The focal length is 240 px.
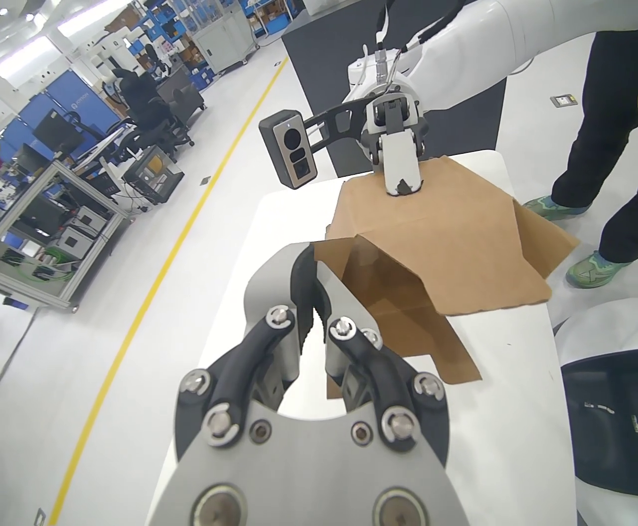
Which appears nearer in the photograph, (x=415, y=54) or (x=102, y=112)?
(x=415, y=54)

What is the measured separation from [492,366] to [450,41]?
38.2 cm

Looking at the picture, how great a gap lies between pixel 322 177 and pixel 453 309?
5.980 feet

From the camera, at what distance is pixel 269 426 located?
0.060 meters

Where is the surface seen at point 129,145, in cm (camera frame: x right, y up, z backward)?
(-245.9, 163.9, -308.4)

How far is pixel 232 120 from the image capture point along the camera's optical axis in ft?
10.191

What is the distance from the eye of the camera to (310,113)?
90.72 inches

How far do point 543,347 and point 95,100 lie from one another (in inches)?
343.27

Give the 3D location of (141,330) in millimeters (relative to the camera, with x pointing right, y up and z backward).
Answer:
(-1228, -469, -1680)

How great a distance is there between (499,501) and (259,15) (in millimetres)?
7628

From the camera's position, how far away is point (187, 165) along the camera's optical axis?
2.934 m

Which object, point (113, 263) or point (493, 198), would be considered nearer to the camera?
point (493, 198)

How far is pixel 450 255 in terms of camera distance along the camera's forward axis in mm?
105

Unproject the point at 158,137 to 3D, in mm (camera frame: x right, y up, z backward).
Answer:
(-2036, 1709, -3059)

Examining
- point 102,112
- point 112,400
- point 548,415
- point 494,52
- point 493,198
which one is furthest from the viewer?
point 102,112

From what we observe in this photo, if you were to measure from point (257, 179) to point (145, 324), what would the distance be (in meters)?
1.451

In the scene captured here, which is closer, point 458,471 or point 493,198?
point 493,198

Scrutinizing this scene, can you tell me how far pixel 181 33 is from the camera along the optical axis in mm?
5296

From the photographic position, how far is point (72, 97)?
5014mm

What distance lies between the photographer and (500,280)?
9.0 cm

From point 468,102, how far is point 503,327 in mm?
974

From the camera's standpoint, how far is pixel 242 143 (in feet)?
8.497

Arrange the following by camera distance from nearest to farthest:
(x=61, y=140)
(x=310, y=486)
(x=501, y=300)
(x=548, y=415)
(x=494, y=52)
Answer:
(x=310, y=486) → (x=501, y=300) → (x=494, y=52) → (x=548, y=415) → (x=61, y=140)
